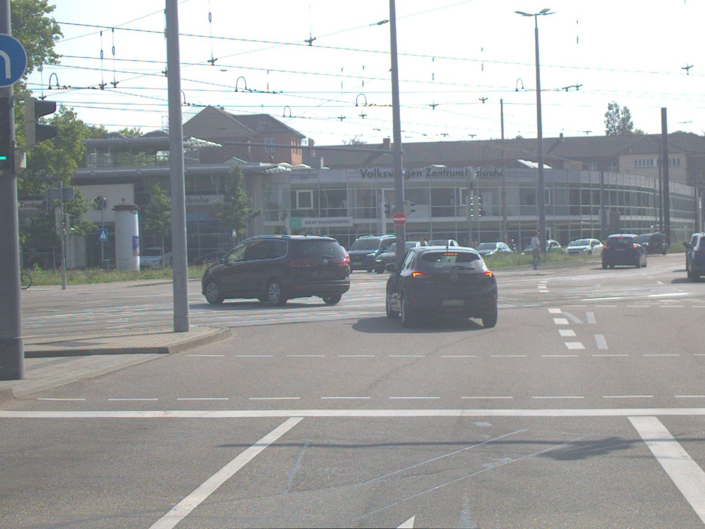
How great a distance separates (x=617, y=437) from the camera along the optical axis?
460 inches

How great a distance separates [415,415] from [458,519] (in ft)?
16.9

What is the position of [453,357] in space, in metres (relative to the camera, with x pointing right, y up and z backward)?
(1.38, -1.26, -20.58)

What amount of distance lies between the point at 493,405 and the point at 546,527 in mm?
6129

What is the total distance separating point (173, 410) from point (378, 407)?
190 centimetres

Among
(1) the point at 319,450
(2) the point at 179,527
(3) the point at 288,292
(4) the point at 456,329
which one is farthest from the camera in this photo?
(3) the point at 288,292

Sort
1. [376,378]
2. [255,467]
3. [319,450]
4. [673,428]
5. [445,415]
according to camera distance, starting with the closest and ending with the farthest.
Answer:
[255,467], [319,450], [673,428], [445,415], [376,378]

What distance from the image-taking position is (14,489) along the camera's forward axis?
933 centimetres

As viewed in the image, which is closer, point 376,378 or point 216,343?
point 376,378

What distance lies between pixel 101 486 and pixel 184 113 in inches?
592

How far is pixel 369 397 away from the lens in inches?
589

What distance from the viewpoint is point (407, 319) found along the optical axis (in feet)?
94.6

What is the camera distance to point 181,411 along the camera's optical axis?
13774 mm

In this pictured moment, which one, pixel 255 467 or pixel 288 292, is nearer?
pixel 255 467

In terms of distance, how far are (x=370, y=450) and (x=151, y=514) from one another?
3000 millimetres

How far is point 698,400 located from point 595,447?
12.4 feet

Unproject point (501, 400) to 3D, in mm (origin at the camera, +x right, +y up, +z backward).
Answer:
(1459, -1322, -14823)

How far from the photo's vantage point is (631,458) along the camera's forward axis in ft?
35.6

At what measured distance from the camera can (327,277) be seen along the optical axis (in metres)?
36.0

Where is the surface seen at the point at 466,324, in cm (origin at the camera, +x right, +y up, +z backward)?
(208, -109, -2741)

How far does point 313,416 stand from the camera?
519 inches

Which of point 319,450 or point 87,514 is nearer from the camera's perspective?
point 87,514

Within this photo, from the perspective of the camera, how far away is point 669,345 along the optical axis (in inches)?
896
